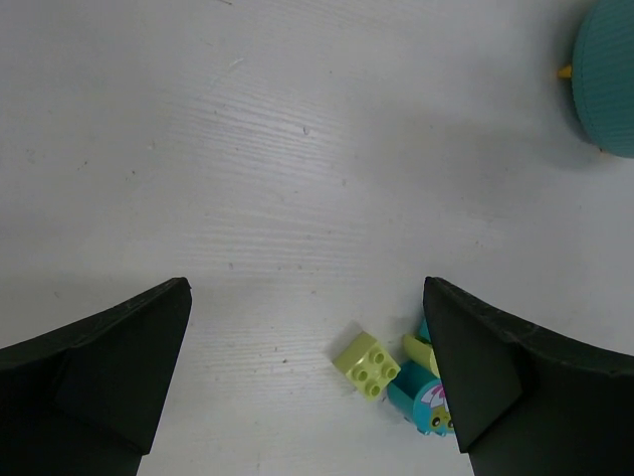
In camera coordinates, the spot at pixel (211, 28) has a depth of 21.6 cm.
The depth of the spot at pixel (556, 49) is 31.7 cm.
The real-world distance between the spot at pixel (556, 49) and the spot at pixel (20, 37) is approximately 36.4 cm.
